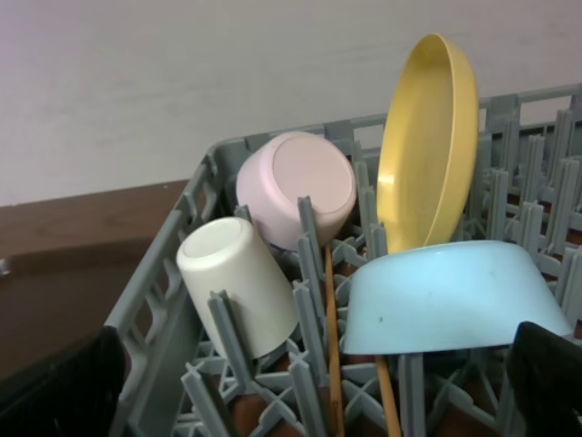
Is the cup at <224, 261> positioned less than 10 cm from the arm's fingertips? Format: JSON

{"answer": false}

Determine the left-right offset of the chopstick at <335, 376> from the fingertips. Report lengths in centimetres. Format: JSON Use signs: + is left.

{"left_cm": -1.6}

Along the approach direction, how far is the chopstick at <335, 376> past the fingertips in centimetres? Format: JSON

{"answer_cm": 11.8}

